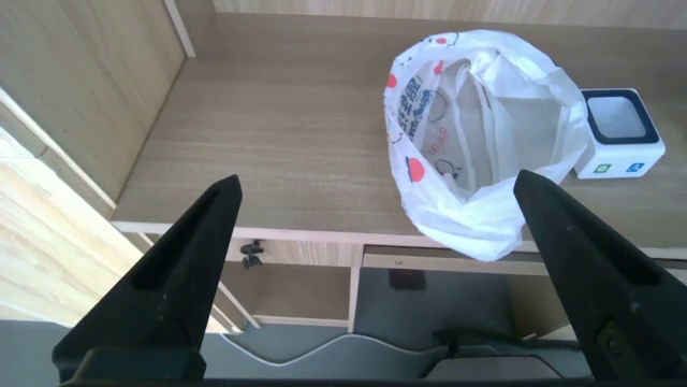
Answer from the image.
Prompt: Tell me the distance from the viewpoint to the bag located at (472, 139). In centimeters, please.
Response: I'd say 50 centimeters.

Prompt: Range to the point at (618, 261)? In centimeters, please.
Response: Its depth is about 9 centimeters.

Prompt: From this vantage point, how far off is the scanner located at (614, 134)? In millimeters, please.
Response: Depth: 445 millimeters.

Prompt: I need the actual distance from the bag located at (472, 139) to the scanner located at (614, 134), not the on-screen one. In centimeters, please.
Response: I'd say 17 centimeters.

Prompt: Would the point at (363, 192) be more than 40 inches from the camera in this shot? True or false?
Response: False.

